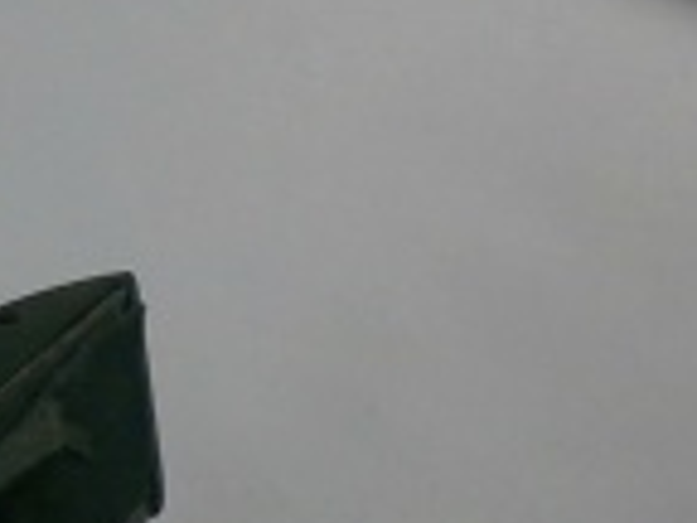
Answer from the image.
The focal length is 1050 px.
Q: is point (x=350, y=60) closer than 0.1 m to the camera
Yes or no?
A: No.
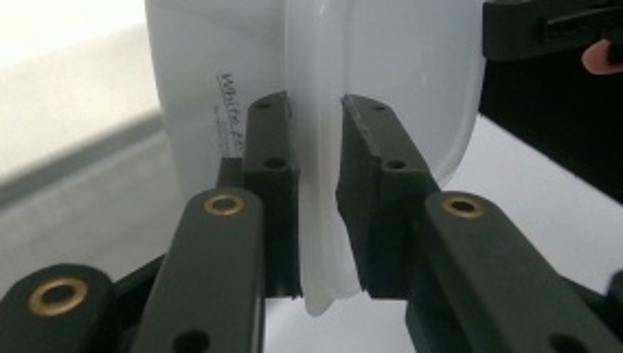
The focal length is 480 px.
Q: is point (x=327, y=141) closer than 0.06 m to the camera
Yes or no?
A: No.
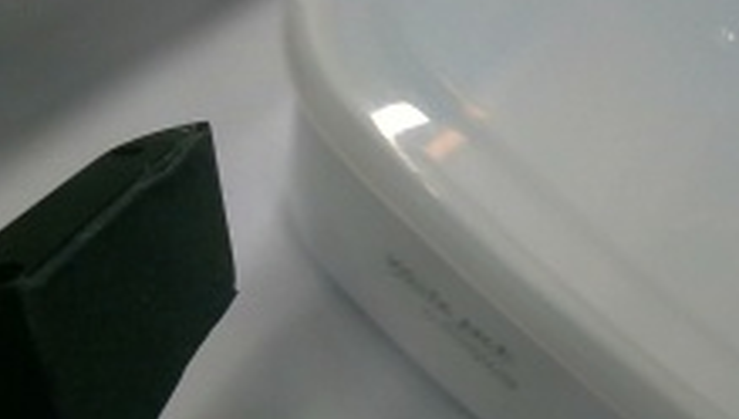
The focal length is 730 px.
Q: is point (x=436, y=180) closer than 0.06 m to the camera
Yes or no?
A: No.
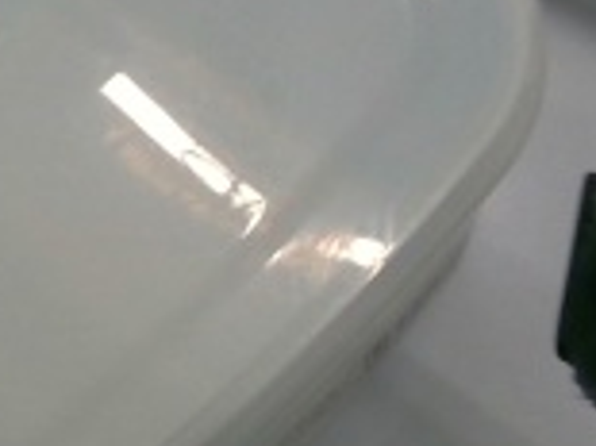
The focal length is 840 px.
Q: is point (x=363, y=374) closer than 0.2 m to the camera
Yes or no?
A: Yes.
